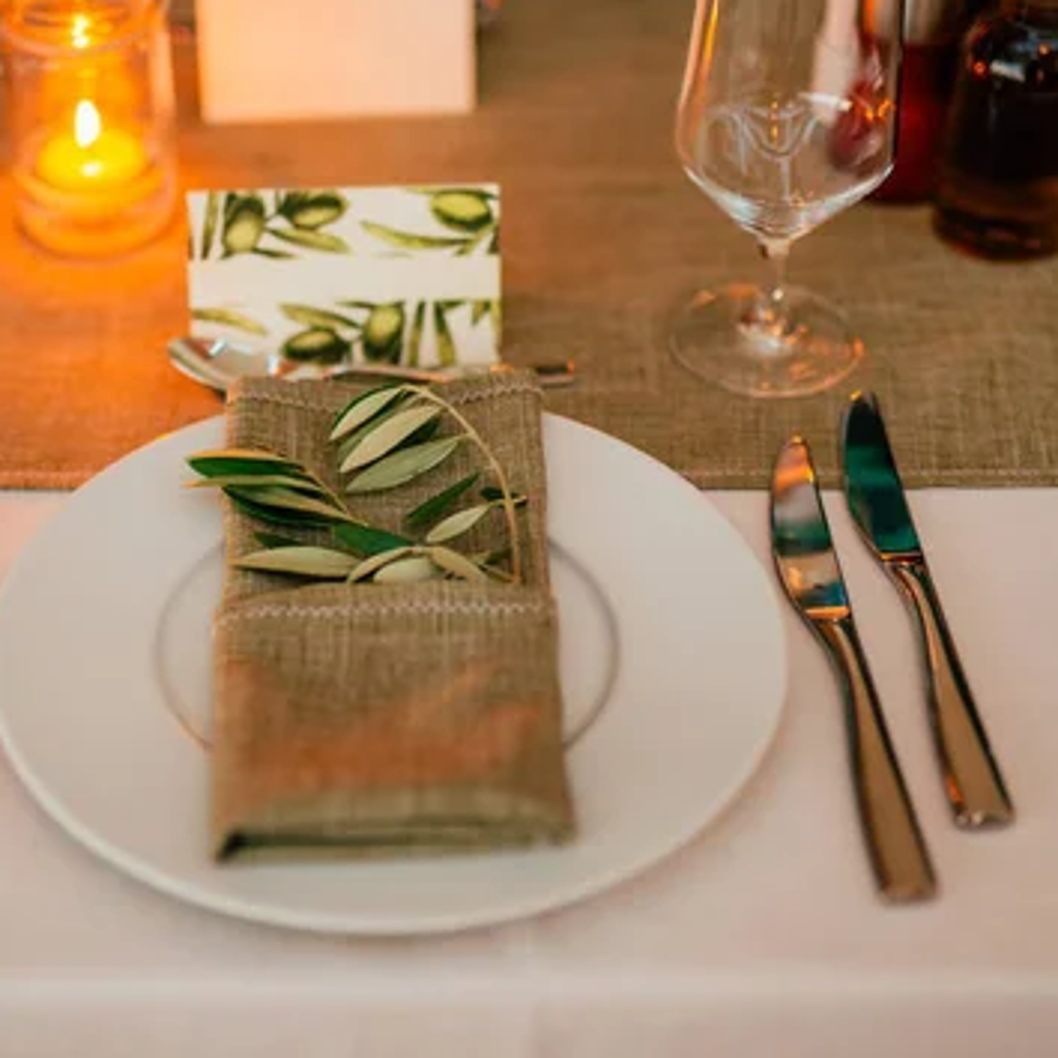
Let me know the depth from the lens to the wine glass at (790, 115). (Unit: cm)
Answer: 114.0 centimeters
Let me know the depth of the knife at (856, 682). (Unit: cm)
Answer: 99.6 centimeters
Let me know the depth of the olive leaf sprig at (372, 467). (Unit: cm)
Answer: 104.1 centimeters
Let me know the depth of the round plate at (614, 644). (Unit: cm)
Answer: 99.4 centimeters
